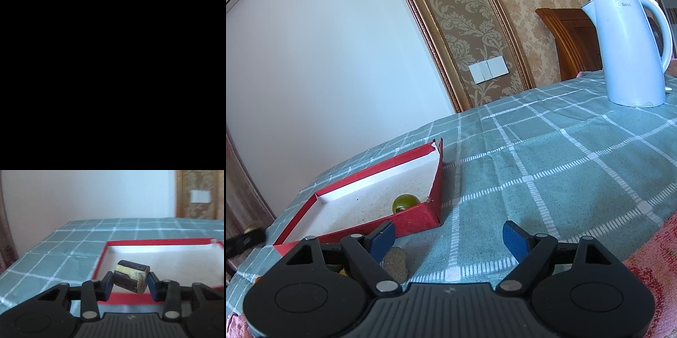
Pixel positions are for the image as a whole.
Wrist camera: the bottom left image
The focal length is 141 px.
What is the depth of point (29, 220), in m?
0.78
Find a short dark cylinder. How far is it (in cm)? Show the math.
Position in the image: (131, 279)
Opposite edges: (127, 289), (134, 262)
Span in the image = sqrt((134 - 127)**2 + (289 - 262)**2) = 28 px
True span ~ 2.9 cm
Depth = focal length * true span / span in the image = 141 * 2.9 / 28 = 14.6 cm
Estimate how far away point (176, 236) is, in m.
0.48
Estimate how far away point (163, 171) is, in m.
0.85
